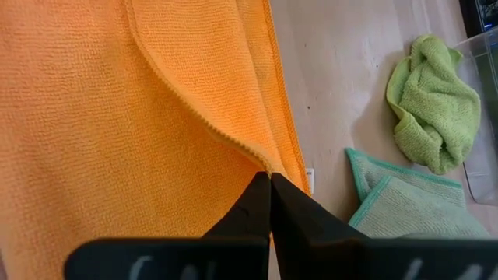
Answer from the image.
- Moving sideways at a steady speed, the lime green towel at (434, 103) would exit the picture quickest by heading which way, left or right?
= right
- In a right-to-left scan of the image, is the orange towel at (145, 120) met after or before the midpoint?
= after
